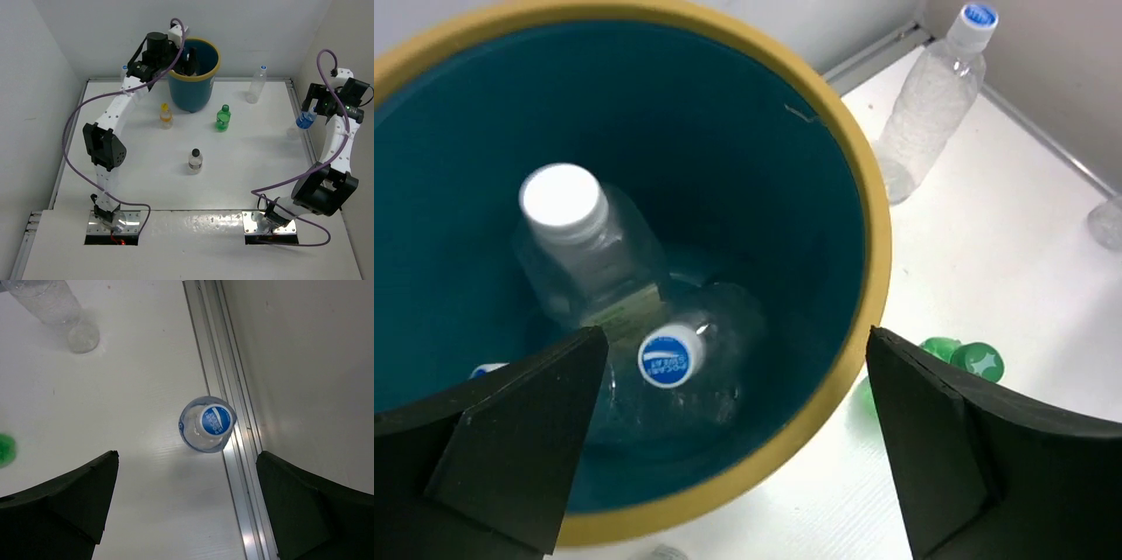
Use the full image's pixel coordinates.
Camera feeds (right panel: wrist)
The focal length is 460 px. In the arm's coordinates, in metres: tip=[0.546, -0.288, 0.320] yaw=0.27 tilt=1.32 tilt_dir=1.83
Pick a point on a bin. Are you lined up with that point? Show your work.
Bin: at (871, 233)
Where the gripper would land if it went straight down: (727, 442)
Gap right in the image ≈ 0.058 m
Gap up in the image ≈ 0.053 m
Image right, in the arm's axes = (cos(yaw), sin(yaw)) = (cos(0.27), sin(0.27)) = (0.964, 0.267)
Image up, in the arm's axes = (-sin(yaw), cos(yaw)) = (-0.267, 0.964)
Move = gap right · image right + gap up · image up = 0.058 · (0.964, 0.267) + 0.053 · (-0.267, 0.964) = (0.042, 0.067) m
Goal = tip + move = (0.546, -0.288) + (0.042, 0.067) = (0.588, -0.221) m
Distance to move = √(0.042² + 0.067²) = 0.079 m
Lined up (within 0.02 m)? 0.079 ≥ 0.02, so no
